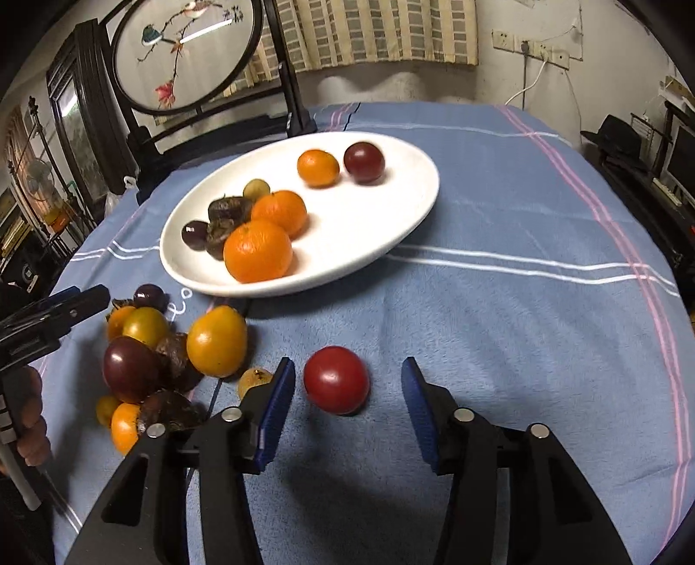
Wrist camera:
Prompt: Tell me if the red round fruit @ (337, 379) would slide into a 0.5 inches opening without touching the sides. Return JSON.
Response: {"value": false}

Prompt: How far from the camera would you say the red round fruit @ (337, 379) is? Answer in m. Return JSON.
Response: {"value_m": 0.11}

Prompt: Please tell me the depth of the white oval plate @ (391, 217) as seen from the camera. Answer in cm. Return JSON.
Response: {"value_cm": 20}

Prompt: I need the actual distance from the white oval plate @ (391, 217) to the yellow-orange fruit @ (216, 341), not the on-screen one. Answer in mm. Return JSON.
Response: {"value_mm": 152}

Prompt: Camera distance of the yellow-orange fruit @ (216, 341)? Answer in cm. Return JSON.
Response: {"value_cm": 13}

